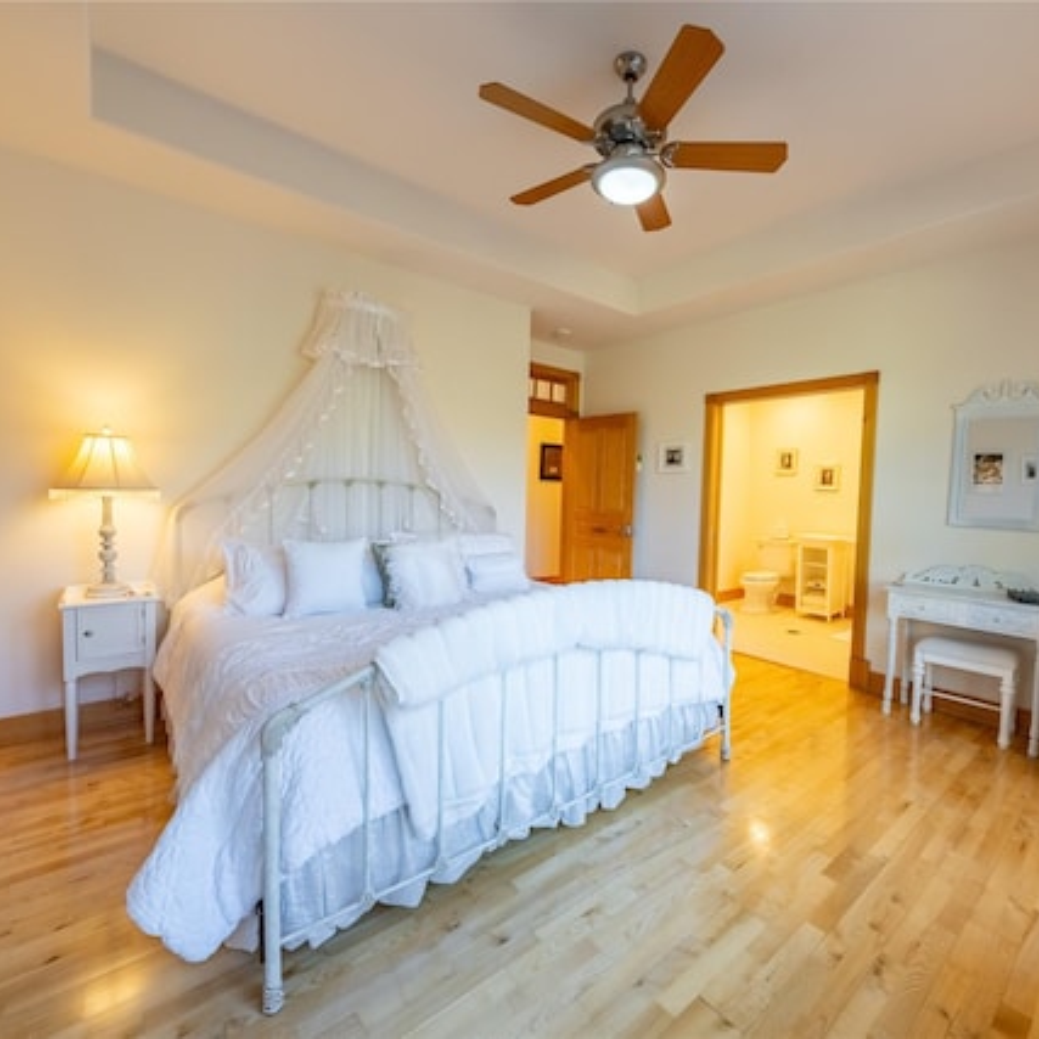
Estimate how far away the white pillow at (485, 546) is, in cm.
358.6
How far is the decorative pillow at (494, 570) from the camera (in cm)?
347.7
